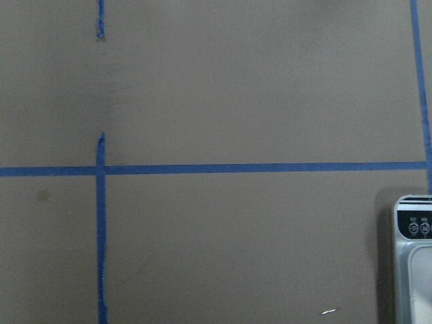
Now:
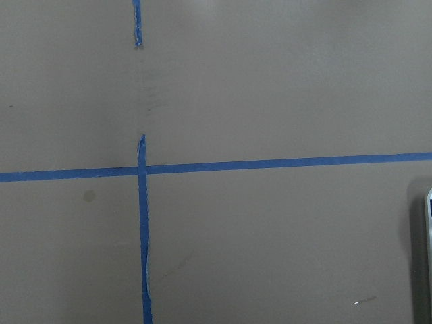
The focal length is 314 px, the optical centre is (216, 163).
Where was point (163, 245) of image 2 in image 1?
[120, 250]
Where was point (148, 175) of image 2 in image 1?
[106, 176]
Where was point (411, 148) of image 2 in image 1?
[381, 156]
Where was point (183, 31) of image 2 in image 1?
[150, 26]
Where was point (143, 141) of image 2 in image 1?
[102, 139]
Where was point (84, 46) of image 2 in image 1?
[44, 38]
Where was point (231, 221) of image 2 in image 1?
[192, 227]
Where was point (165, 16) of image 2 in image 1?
[131, 10]
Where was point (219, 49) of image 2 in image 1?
[187, 47]
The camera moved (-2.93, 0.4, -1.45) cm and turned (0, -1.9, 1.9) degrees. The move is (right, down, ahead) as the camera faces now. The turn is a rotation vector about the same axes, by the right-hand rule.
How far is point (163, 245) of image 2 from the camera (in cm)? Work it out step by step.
Same point in image 1: (120, 250)
Lens distortion: small
Corrected for the turn = (120, 250) rotated by (0, 1.9, -1.9) degrees = (134, 252)
Parallax in x = 134 − 163 = -29 px
Pixels from centre = 134 − 216 = -82 px
Depth = (focal length × move right − pixels from centre × move ahead) ÷ parallax = (314 × (-2.93) − (-82) × (-1.45)) ÷ (-29) = (-920.02 − 118.9) ÷ (-29) = -1038.92 ÷ (-29) = 35.8 cm
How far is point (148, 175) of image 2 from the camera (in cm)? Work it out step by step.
Same point in image 1: (106, 176)
Lens distortion: small
Corrected for the turn = (106, 176) rotated by (0, 1.9, -1.9) degrees = (118, 179)
Parallax in x = 118 − 148 = -30 px
Pixels from centre = 118 − 216 = -98 px
Depth = (focal length × move right − pixels from centre × move ahead) ÷ parallax = (314 × (-2.93) − (-98) × (-1.45)) ÷ (-30) = (-920.02 − 142.1) ÷ (-30) = -1062.12 ÷ (-30) = 35.4 cm
